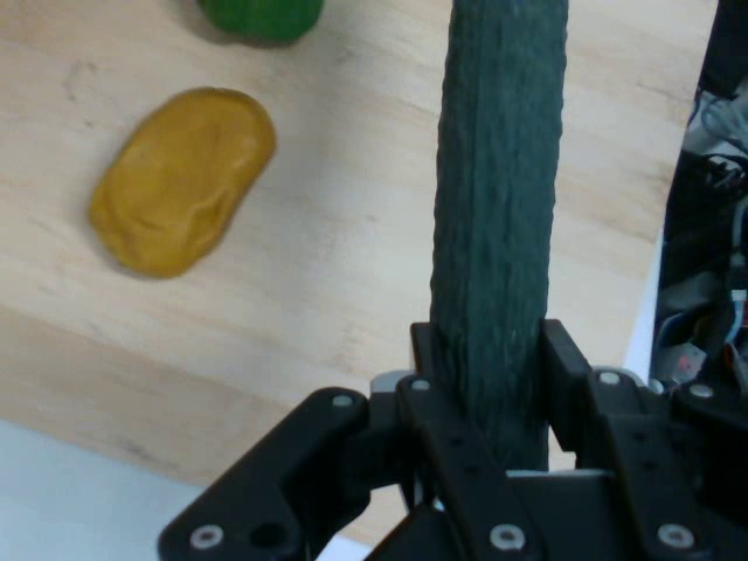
Operator: The wooden cutting board located at [329, 269] from the brown potato located at [181, 178], distance, in mm? A rough figure will do.
Robot: Measured in 3D, the distance from the wooden cutting board to the brown potato is 83 mm.
Operator: The green bell pepper located at [263, 18] from the long dark green cucumber located at [501, 199], distance, in mm? A rough figure will do.
Robot: Measured in 3D, the distance from the green bell pepper to the long dark green cucumber is 210 mm.
Operator: How far away does the brown potato sit from the point where this was shot, in mm? A rough figure will do.
Robot: Along the camera's viewing axis, the brown potato is 297 mm out.
Operator: Does the brown potato have a width larger than 30 mm?
Robot: yes
Operator: Roughly how long would you say the brown potato is, in mm? A rough figure will do.
Robot: At its longest, the brown potato measures roughly 91 mm.
Operator: Depth-wise, which is further back, the wooden cutting board or the long dark green cucumber?
Robot: Ranking the wooden cutting board and the long dark green cucumber by depth, the farther comes out as the wooden cutting board.
